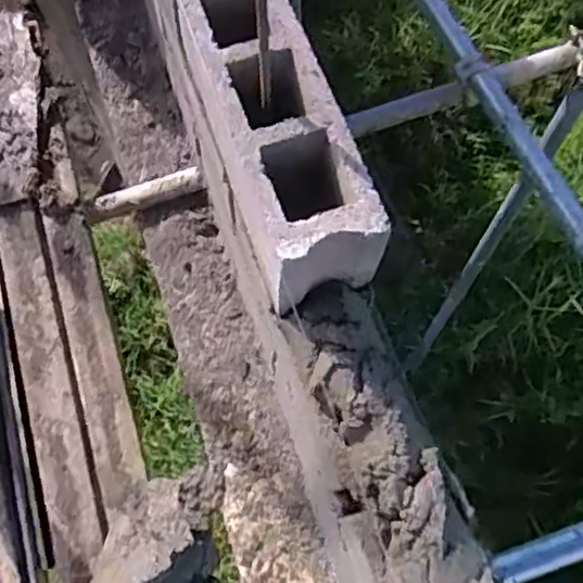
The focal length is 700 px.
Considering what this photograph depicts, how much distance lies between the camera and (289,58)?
76.4 cm

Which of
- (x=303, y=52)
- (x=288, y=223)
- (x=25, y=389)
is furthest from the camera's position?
(x=25, y=389)

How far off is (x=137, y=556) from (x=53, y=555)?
579 mm

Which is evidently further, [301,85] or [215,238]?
[215,238]

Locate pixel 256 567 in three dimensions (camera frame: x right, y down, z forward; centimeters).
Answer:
(-5.6, 41.5, 115.1)

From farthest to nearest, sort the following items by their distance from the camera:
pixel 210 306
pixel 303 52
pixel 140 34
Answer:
pixel 140 34 → pixel 210 306 → pixel 303 52

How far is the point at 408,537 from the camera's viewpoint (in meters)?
0.747

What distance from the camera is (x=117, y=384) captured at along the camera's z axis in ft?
3.824

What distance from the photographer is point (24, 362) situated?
1179mm

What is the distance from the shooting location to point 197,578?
592mm

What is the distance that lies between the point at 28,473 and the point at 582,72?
1244mm

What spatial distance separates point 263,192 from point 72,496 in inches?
25.67

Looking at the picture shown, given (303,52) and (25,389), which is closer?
(303,52)

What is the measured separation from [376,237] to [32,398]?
0.726 meters

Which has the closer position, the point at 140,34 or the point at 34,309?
the point at 34,309

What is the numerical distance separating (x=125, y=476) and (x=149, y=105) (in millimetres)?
745

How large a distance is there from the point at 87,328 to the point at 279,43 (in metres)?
0.639

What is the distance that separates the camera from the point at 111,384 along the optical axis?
45.79 inches

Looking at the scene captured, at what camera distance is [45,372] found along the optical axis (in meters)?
1.169

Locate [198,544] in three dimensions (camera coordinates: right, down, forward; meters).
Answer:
(-0.076, 0.200, 0.598)

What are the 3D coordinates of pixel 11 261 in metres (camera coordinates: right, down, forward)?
(-0.504, -0.055, 1.234)

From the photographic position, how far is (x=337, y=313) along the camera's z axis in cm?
79.9

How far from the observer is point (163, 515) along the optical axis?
0.591m
